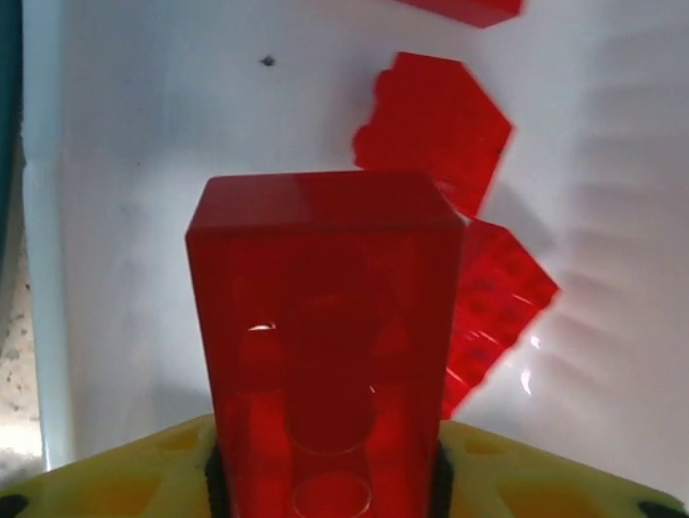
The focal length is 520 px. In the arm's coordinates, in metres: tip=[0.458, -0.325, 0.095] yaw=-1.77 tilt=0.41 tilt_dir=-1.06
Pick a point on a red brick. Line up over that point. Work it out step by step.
Red brick: at (323, 337)
Where the gripper would land: (330, 445)
Offset right in the picture ≈ -0.007 m
Offset up in the picture ≈ 0.027 m
Picture right, in the arm's axes = (cos(yaw), sin(yaw)) = (cos(-1.77), sin(-1.77)) = (-0.198, -0.980)
Picture up, in the arm's axes = (-sin(yaw), cos(yaw)) = (0.980, -0.198)
Move = offset right × picture right + offset up × picture up = -0.007 × (-0.198, -0.980) + 0.027 × (0.980, -0.198) = (0.028, 0.002) m
New position = tip + move = (0.458, -0.325) + (0.028, 0.002) = (0.486, -0.323) m
Length of the move = √(0.028² + 0.002²) = 0.028 m
Already lined up (within 0.02 m)? 0.028 ≥ 0.02, so no
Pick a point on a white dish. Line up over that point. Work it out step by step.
White dish: at (165, 111)
Where the gripper would land: (330, 445)
Offset right in the picture ≈ -0.025 m
Offset up in the picture ≈ 0.061 m
Picture right, in the arm's axes = (cos(yaw), sin(yaw)) = (cos(-1.77), sin(-1.77)) = (-0.198, -0.980)
Picture up, in the arm's axes = (-sin(yaw), cos(yaw)) = (0.980, -0.198)
Move = offset right × picture right + offset up × picture up = -0.025 × (-0.198, -0.980) + 0.061 × (0.980, -0.198) = (0.065, 0.012) m
New position = tip + move = (0.458, -0.325) + (0.065, 0.012) = (0.523, -0.313) m
Length of the move = √(0.065² + 0.012²) = 0.066 m
Already lined up (within 0.02 m)? 0.066 ≥ 0.02, so no
